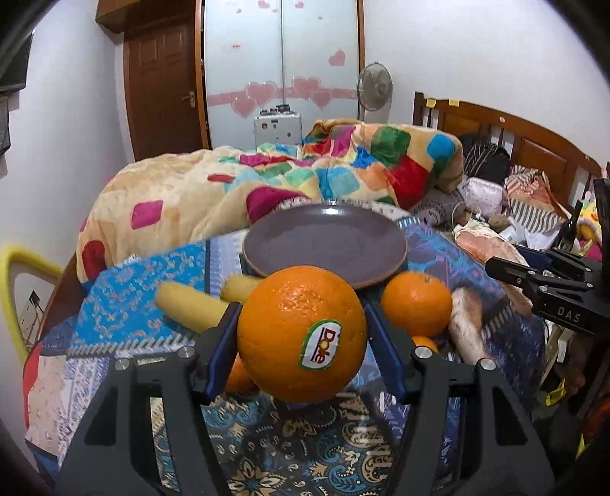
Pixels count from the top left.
Between the round purple plate at pixel column 324, row 240 and the large stickered orange at pixel column 301, row 334, the distance is 0.218 metres.
The large stickered orange at pixel column 301, row 334 has a depth from the camera of 0.083 metres.
As for the round purple plate at pixel column 324, row 240 and the point at column 431, row 212, the farther away is the point at column 431, row 212.
With the point at column 260, row 437 set to zero depth, the point at column 376, row 183 sits at 0.493 metres.
Of the point at column 168, row 127 and the point at column 432, row 226, the one in front from the camera's view is the point at column 432, row 226.
In camera coordinates, the point at column 281, row 297 has a depth of 0.092 metres.
The z-distance from the camera to the point at column 131, row 328 is 0.184 metres.
